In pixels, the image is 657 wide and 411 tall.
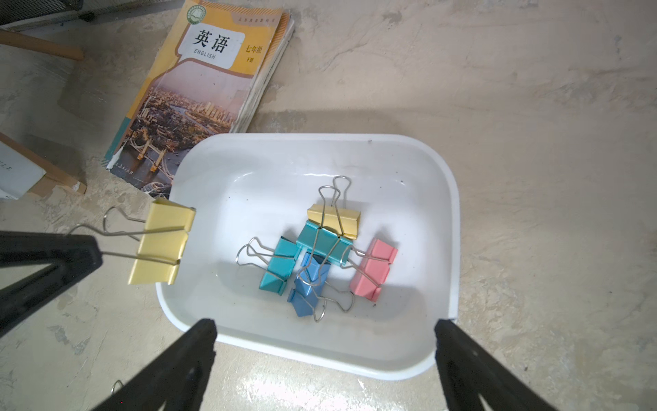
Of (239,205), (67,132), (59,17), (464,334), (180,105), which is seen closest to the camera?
(464,334)

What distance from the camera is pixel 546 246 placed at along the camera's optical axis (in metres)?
0.204

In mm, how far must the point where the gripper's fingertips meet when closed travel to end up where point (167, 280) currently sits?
128

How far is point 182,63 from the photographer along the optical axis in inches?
12.48

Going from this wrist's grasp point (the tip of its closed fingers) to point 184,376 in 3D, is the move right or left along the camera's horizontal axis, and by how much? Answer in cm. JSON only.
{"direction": "left", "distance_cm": 4.7}

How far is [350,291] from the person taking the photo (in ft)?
0.752

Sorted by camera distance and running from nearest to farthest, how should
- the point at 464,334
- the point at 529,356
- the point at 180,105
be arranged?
the point at 464,334
the point at 529,356
the point at 180,105

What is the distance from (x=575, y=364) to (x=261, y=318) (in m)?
0.276

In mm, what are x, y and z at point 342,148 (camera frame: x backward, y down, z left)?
(-204, -45, -15)

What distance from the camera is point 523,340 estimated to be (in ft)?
0.642

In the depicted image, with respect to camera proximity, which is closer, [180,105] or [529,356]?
[529,356]

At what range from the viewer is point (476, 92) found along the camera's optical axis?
0.239m

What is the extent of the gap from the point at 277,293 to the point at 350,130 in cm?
18.6

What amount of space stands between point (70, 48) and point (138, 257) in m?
0.441

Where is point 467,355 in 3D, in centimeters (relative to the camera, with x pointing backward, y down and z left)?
(-7.5, 4.6, -4.6)

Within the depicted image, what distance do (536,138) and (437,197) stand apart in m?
0.131

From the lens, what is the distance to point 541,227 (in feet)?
0.678

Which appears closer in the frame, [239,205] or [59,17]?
[239,205]

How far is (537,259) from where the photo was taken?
0.666ft

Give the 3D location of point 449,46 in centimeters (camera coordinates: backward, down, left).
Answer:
(-25.4, -16.1, -13.8)

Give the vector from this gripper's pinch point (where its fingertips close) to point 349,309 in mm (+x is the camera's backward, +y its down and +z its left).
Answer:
(-134, 47, -23)

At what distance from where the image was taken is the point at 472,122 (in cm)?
23.5

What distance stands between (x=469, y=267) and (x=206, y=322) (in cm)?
21.9

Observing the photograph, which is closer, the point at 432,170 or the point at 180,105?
the point at 432,170

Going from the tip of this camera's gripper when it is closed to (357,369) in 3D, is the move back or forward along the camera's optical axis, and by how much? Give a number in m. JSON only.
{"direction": "forward", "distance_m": 0.066}

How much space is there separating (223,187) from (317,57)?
0.189 meters

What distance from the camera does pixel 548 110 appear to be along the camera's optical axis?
0.729 ft
